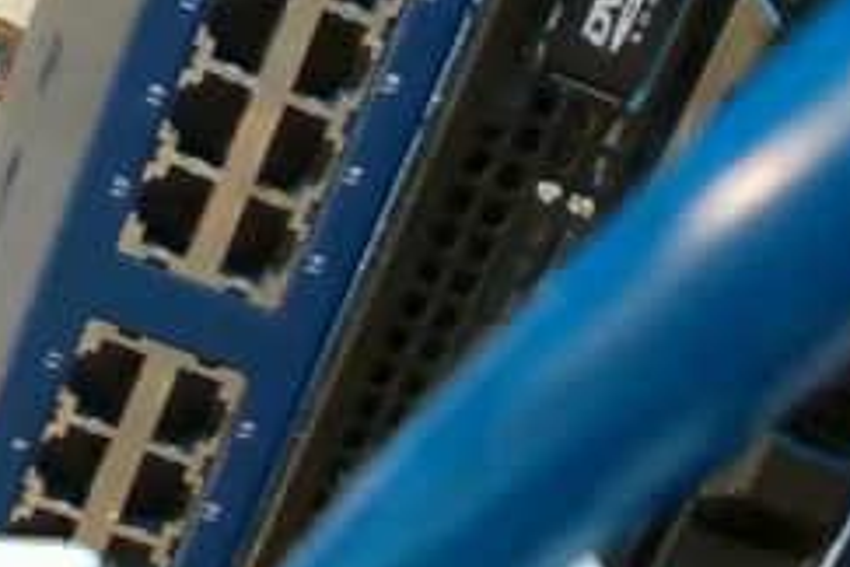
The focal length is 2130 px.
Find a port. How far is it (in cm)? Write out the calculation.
Pixel: (204, 117)
Opposite edges: (189, 157), (221, 79)
Size in the image = sqrt((221 - 189)^2 + (157 - 79)^2) = 84 px
True size ≈ 1.2 cm
Depth = focal length * true size / size in the image = 2130 * 1.2 / 84 = 30.4 cm
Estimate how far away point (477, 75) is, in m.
0.313
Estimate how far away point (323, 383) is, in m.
0.332
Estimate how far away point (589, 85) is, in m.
0.313
